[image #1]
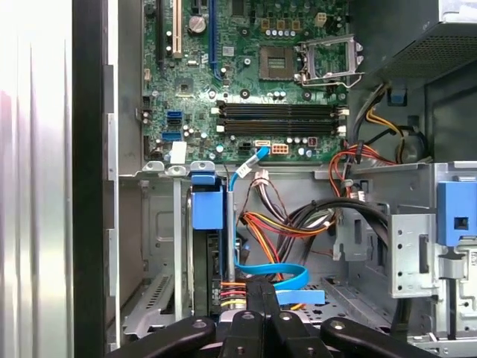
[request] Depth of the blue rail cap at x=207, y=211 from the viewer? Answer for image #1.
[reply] 20.7 centimetres
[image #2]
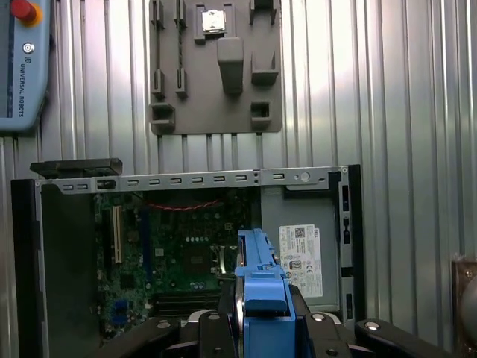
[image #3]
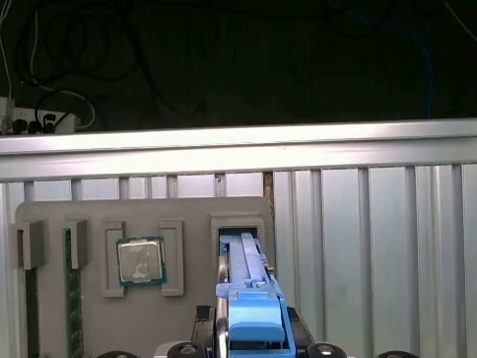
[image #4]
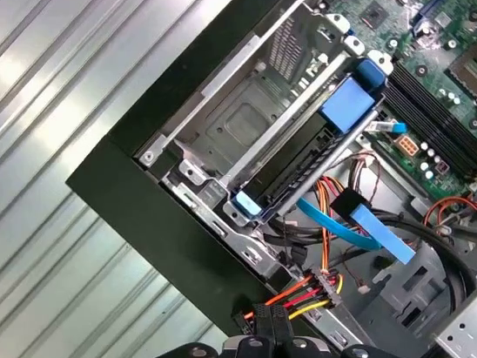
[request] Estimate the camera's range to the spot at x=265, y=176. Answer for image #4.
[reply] 20.5 centimetres
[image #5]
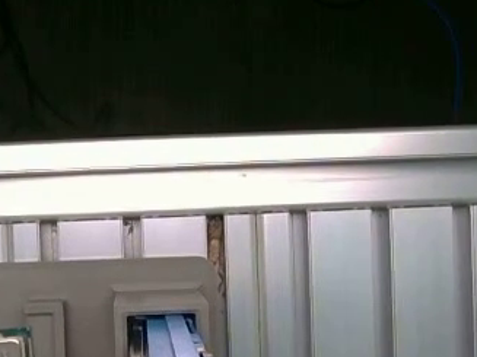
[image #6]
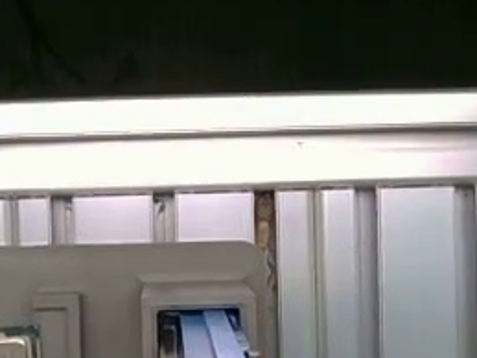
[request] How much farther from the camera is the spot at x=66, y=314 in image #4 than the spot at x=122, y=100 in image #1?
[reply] 9.0 centimetres
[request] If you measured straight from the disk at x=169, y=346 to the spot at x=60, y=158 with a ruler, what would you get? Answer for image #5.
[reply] 11.7 centimetres
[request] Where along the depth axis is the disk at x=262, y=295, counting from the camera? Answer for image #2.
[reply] 12.0 centimetres
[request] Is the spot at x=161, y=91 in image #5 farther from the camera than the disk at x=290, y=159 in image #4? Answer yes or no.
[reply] yes
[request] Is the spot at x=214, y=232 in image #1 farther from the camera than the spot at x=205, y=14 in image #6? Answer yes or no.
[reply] no
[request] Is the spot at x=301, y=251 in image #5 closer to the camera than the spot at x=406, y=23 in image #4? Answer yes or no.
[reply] yes
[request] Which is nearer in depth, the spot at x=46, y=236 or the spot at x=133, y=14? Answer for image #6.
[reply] the spot at x=46, y=236
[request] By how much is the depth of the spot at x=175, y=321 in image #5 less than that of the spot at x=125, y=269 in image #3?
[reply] 7.9 centimetres
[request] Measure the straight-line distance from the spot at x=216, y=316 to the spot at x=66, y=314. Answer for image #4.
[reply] 25.7 centimetres
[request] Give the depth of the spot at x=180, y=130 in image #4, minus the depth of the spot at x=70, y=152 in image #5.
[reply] -7.5 centimetres
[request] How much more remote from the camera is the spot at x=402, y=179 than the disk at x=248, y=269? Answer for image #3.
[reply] 14.6 centimetres
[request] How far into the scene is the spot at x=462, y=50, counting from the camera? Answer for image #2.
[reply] 46.8 centimetres
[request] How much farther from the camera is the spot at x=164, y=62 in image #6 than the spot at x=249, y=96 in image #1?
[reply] 77.0 centimetres
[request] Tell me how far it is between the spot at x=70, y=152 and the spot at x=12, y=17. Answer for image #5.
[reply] 92.6 centimetres
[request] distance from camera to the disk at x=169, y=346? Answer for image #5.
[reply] 19.3 centimetres
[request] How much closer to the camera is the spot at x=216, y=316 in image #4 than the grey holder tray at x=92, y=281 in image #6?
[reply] 8.7 centimetres
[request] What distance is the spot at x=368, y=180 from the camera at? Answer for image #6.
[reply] 29.4 centimetres
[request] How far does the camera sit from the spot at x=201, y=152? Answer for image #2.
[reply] 47.1 centimetres
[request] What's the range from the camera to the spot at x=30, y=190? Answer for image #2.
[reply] 30.3 centimetres
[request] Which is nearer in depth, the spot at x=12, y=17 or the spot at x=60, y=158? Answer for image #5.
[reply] the spot at x=60, y=158
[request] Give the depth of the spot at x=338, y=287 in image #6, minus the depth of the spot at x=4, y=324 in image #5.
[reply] 4.5 centimetres
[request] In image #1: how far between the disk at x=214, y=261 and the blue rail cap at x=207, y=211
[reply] 3.7 centimetres
